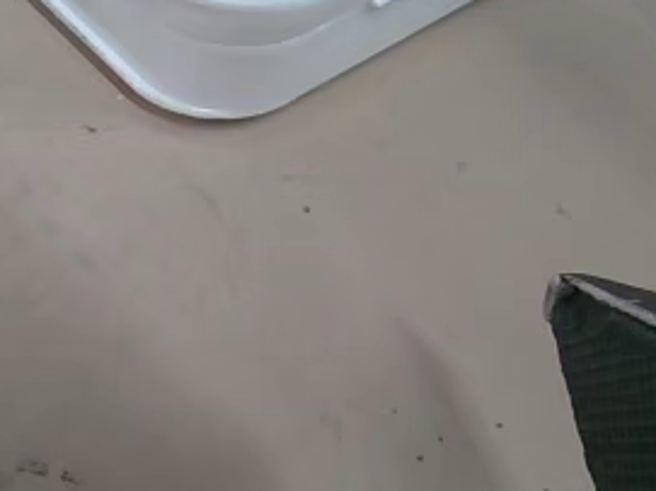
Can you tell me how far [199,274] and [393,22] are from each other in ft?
0.18

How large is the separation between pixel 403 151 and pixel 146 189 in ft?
0.15

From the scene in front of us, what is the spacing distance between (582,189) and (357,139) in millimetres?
39

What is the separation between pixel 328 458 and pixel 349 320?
0.077ft

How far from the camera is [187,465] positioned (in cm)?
12.3

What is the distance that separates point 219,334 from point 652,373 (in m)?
0.07

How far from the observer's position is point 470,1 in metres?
0.20

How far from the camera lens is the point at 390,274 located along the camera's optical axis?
0.15m

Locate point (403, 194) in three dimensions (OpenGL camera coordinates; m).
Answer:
(0.012, 0.008, -0.162)

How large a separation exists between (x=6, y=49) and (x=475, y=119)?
0.08 metres

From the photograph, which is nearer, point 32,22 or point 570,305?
point 570,305

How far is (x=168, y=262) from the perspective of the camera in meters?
0.14

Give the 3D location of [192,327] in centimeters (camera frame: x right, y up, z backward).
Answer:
(-1.9, -1.2, -13.6)

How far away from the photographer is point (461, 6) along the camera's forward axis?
18.1cm

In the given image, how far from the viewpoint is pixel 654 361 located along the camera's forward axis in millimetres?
87

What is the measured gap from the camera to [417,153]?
169 millimetres

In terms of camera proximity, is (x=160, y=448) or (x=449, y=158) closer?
(x=160, y=448)

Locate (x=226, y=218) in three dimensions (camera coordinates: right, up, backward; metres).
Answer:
(-0.016, 0.004, -0.150)

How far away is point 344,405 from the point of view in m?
0.14

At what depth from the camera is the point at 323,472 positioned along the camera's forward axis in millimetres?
128
